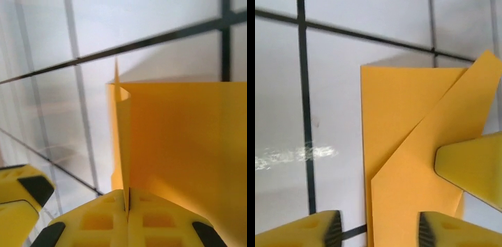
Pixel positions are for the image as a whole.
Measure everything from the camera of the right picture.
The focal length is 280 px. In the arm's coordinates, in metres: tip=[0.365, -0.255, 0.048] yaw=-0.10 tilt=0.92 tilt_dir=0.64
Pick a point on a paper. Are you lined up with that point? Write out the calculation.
Paper: at (399, 129)
Spot straight below the gripper: (316, 206)
Gap right in the picture ≈ 0.048 m
Gap up in the picture ≈ 0.037 m
Picture right, in the arm's axes = (cos(yaw), sin(yaw)) = (cos(-0.10), sin(-0.10)) = (0.995, -0.100)
Picture up, in the arm's axes = (-sin(yaw), cos(yaw)) = (0.100, 0.995)
Move = gap right × picture right + gap up × picture up = 0.048 × (0.995, -0.100) + 0.037 × (0.100, 0.995) = (0.051, 0.032) m
New position = tip + move = (0.365, -0.255) + (0.051, 0.032) = (0.416, -0.223) m
Distance to move = √(0.051² + 0.032²) = 0.060 m
Lined up (within 0.02 m)? 0.060 ≥ 0.02, so no
